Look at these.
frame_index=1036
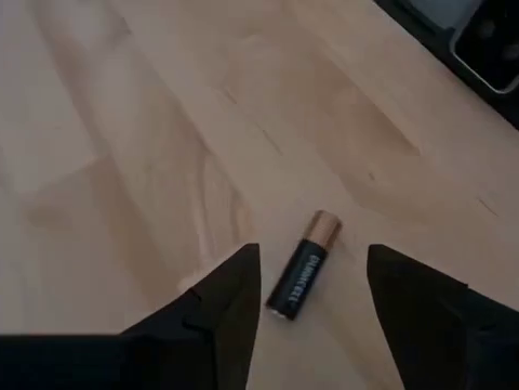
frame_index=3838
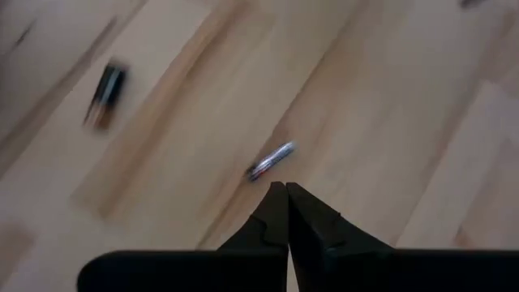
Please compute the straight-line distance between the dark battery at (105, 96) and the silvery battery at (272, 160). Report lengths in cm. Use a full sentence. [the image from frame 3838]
Measured in 3D, the distance from the dark battery at (105, 96) to the silvery battery at (272, 160) is 12.6 centimeters.
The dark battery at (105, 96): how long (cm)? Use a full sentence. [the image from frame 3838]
At full length, the dark battery at (105, 96) measures close to 4.6 centimeters.
